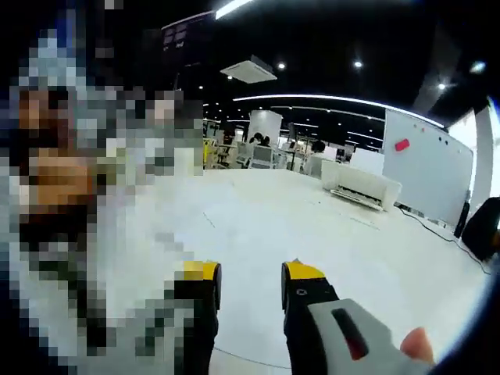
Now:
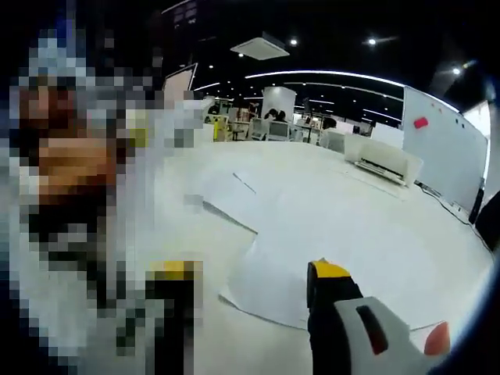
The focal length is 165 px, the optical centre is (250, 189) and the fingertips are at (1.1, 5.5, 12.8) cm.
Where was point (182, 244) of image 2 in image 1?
[153, 282]
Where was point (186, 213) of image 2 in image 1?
[156, 250]
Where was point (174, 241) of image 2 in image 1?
[146, 277]
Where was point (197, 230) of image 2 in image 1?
[164, 266]
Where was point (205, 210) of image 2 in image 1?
[174, 247]
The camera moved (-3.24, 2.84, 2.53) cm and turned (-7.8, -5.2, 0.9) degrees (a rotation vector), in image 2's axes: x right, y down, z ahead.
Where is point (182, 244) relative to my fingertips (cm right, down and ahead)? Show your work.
In image 1: (153, 282)
Lens distortion: too large to triangulate
Depth by eye ≈ 14.0 cm
Right of the camera ≈ -6.5 cm
Down from the camera ≈ 5.3 cm
Offset = (right, down, depth) - fingertips = (-6.5, 5.3, 14.0) - (1.1, 5.5, 12.8) = (-7.6, -0.2, 1.2) cm
Between the fingers? no
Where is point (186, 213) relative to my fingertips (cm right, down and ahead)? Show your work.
In image 1: (156, 250)
Lens distortion: too large to triangulate
Depth by eye ≈ 18.8 cm
Right of the camera ≈ -7.8 cm
Down from the camera ≈ 3.0 cm
Offset = (right, down, depth) - fingertips = (-7.8, 3.0, 18.8) - (1.1, 5.5, 12.8) = (-8.9, -2.5, 6.0) cm
Between the fingers? no
